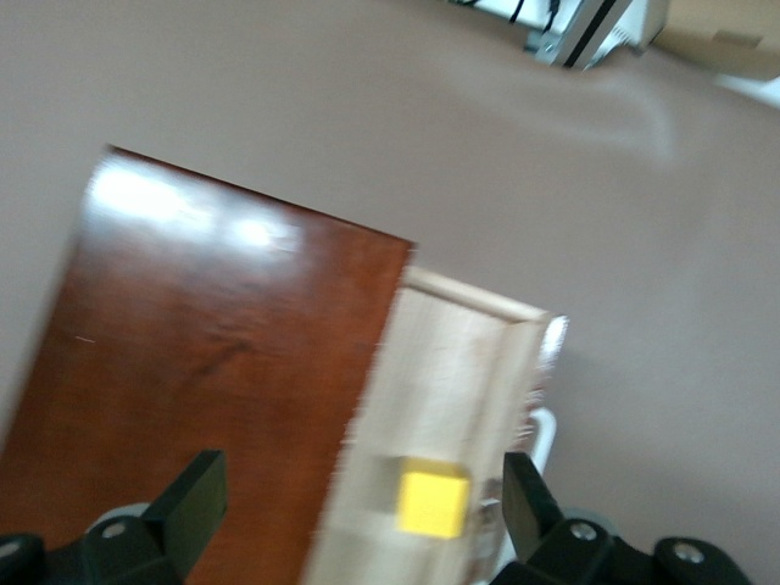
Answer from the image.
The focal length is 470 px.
Report the distance the block lies ahead of the fingertips along the gripper's heading. around 21.2 cm
In the gripper frame, what's the up/down move from the current aim to the block? down: 12.5 cm
sideways offset the block vs gripper right: 4.3 cm
